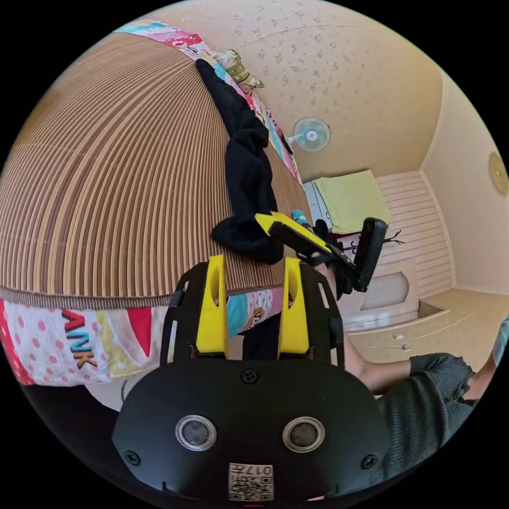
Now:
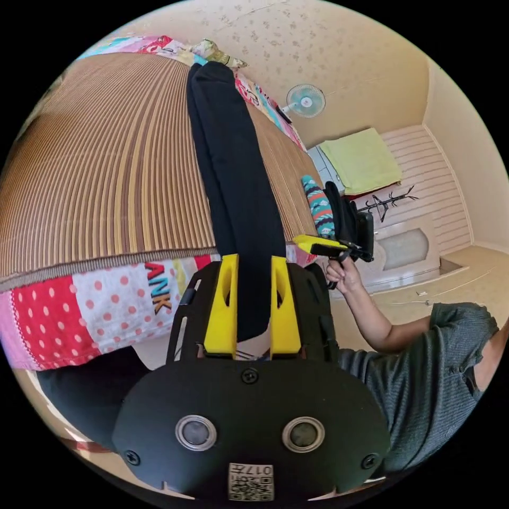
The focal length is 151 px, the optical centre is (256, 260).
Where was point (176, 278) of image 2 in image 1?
[100, 334]
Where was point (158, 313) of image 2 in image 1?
[82, 368]
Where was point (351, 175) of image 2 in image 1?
[341, 214]
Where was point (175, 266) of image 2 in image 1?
[99, 321]
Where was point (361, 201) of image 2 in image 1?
[347, 240]
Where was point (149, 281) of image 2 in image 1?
[67, 333]
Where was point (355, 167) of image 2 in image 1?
[346, 207]
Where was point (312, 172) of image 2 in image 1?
[304, 206]
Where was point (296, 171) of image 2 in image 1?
[288, 203]
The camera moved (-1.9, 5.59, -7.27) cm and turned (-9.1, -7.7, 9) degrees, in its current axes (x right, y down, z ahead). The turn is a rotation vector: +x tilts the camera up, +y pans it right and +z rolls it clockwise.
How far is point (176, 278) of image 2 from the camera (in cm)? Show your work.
Match in image 1: (100, 334)
Lens distortion: too large to triangulate
Depth ≈ 19.3 cm
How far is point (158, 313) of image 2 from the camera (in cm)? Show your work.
Match in image 1: (82, 368)
Lens distortion: too large to triangulate
Depth ≈ 17.6 cm
